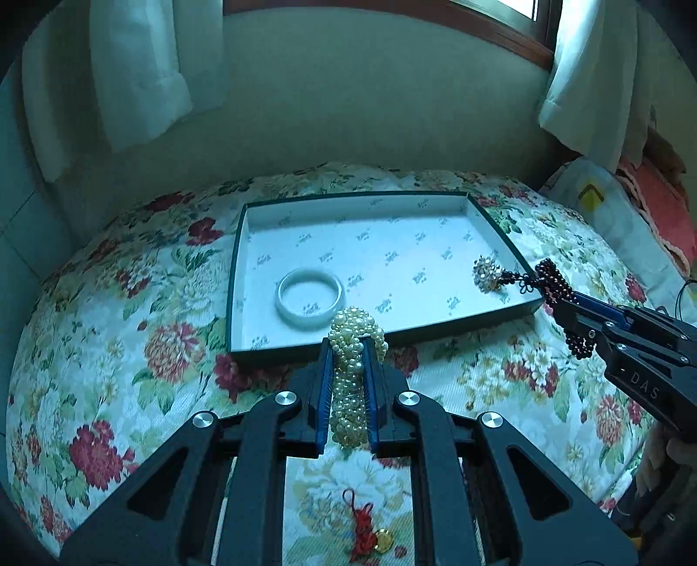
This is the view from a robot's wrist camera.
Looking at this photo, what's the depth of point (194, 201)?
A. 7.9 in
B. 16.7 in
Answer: B. 16.7 in
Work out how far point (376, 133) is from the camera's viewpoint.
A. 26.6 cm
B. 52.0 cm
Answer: B. 52.0 cm
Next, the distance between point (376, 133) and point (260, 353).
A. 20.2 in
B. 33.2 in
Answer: A. 20.2 in
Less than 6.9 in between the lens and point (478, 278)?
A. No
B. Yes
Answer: A. No
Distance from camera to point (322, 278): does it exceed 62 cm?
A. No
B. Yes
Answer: A. No
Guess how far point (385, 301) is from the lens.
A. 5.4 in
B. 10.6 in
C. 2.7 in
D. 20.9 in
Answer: B. 10.6 in
